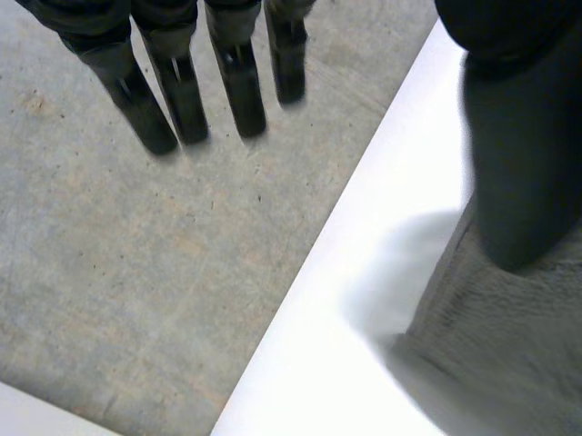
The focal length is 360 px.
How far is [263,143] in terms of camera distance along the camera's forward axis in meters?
0.50

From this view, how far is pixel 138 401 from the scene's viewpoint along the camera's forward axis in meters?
0.47

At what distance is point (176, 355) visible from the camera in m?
0.48

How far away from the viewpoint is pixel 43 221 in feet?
1.49

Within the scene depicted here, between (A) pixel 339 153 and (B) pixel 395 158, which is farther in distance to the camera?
(A) pixel 339 153

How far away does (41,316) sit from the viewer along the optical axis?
45.3 cm

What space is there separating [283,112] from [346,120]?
9.4 cm

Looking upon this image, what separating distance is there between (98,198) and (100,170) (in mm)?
37

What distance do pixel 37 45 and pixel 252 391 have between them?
1.678 ft

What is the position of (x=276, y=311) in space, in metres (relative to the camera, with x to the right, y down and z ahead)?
(-0.021, 0.128, 0.504)

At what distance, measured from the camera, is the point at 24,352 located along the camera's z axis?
0.45 metres

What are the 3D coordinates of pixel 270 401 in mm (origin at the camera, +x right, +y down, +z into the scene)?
(-21, 179, 353)

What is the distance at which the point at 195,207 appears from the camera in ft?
1.60

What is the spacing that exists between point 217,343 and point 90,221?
235 mm

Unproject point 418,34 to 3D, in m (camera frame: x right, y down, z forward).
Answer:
(0.196, -0.289, 0.547)

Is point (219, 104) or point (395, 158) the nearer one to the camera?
point (395, 158)

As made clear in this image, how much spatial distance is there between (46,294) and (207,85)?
347 millimetres

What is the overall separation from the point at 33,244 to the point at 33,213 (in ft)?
0.13

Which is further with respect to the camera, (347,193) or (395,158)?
(347,193)

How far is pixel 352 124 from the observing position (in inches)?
20.73

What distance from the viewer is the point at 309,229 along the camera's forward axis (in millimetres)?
513
